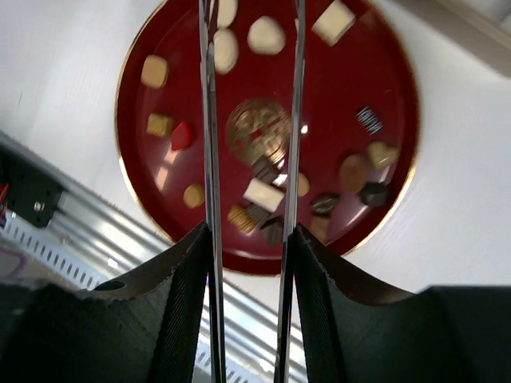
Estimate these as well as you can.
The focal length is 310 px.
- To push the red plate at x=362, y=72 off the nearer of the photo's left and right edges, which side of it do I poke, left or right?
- left
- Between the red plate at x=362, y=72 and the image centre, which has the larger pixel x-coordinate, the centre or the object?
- the object
